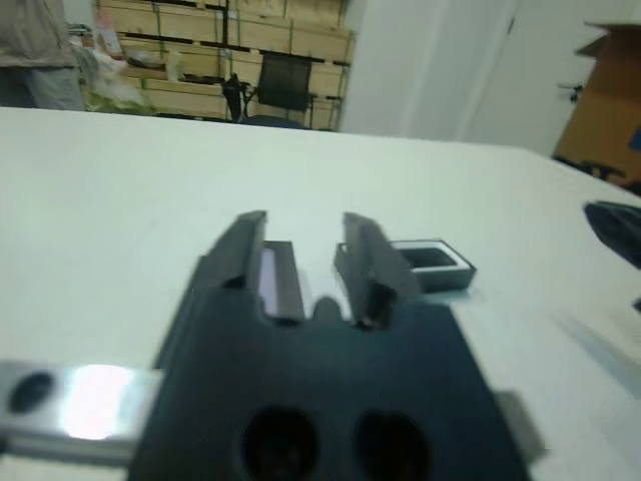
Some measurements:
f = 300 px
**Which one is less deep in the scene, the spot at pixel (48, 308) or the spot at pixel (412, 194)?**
Closer: the spot at pixel (48, 308)

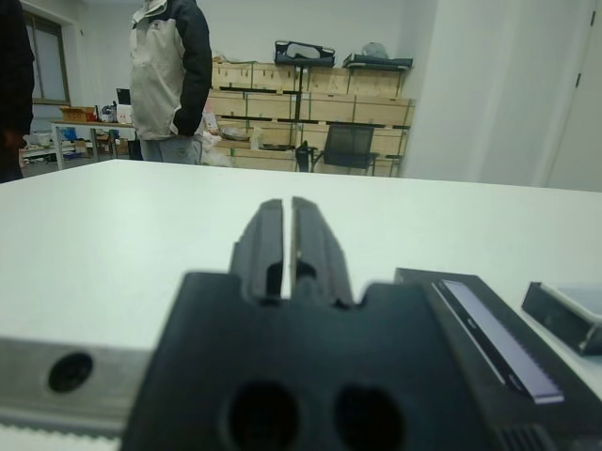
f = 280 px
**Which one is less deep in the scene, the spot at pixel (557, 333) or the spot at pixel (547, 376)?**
Closer: the spot at pixel (547, 376)

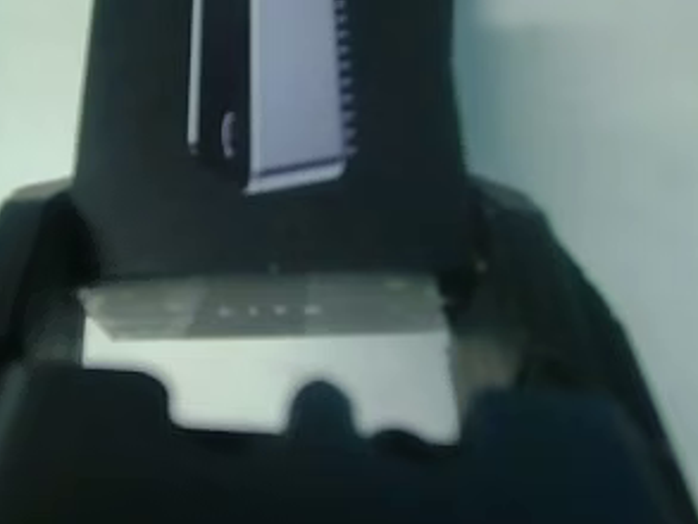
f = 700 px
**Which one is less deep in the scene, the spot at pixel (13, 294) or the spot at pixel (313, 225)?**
Closer: the spot at pixel (13, 294)

